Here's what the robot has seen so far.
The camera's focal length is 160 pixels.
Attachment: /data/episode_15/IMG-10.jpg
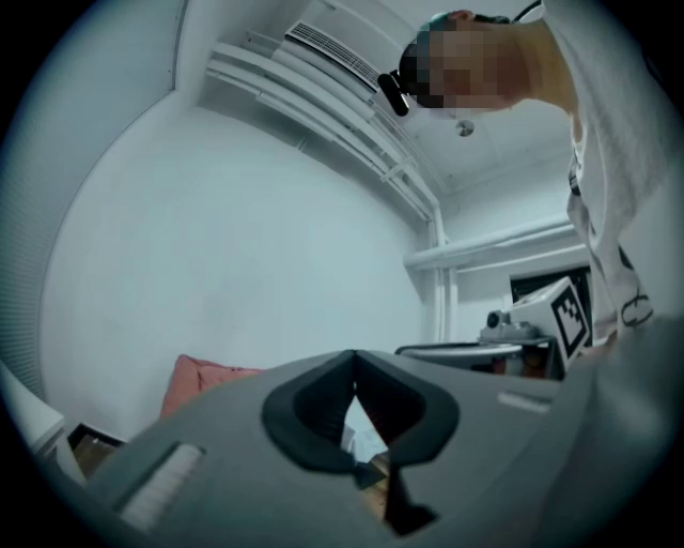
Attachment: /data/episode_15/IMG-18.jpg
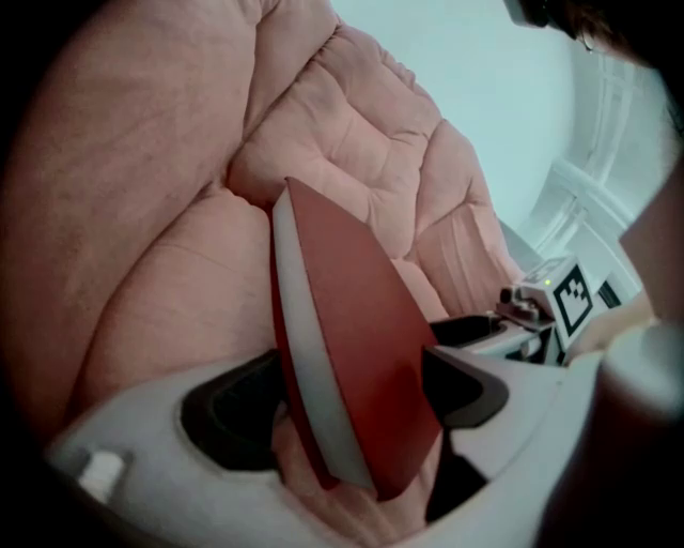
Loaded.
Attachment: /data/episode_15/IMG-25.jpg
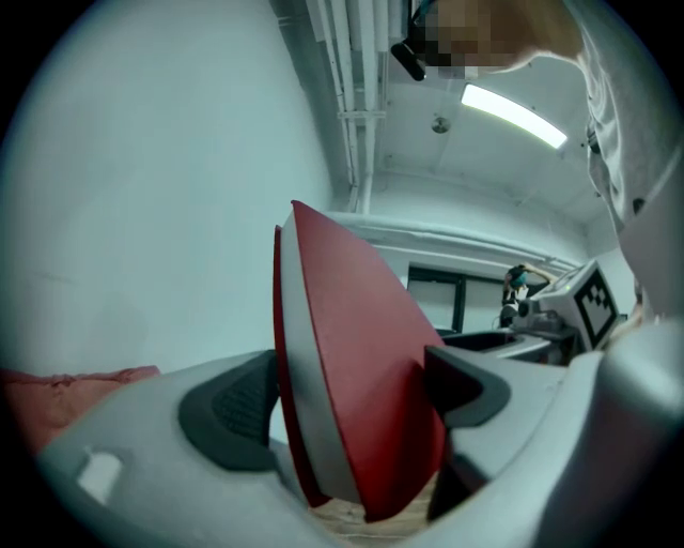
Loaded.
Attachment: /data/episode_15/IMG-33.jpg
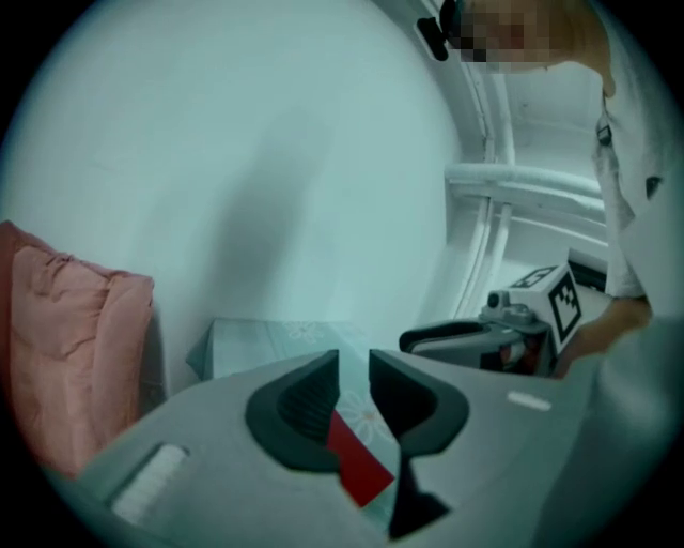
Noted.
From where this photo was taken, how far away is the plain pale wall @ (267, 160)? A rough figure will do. 388 mm
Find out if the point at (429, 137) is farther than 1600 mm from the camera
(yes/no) no
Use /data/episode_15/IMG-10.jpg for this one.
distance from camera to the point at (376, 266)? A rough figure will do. 1695 mm
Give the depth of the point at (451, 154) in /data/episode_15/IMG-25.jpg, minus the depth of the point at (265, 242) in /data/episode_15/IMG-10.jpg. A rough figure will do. 668 mm
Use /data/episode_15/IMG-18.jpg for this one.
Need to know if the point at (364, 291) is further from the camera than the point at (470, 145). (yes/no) no
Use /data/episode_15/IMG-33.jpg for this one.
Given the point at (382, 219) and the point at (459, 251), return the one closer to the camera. the point at (382, 219)
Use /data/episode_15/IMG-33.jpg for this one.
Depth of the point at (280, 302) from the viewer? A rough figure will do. 549 mm
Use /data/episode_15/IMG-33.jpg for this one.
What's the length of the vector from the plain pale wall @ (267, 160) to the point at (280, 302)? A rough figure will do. 466 mm
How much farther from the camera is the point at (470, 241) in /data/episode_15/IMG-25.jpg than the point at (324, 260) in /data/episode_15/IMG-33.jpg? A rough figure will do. 1006 mm
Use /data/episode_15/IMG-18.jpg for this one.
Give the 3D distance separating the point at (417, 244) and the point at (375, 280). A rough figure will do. 259 mm
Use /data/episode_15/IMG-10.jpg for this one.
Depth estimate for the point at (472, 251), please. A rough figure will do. 1407 mm
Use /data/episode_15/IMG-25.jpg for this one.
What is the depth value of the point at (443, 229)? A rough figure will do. 1546 mm
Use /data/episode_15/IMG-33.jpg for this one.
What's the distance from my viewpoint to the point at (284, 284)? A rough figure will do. 541 mm
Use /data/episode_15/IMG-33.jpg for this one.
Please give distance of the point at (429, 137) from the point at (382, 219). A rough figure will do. 782 mm
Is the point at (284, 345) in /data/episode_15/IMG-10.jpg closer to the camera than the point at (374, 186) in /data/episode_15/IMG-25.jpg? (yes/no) yes
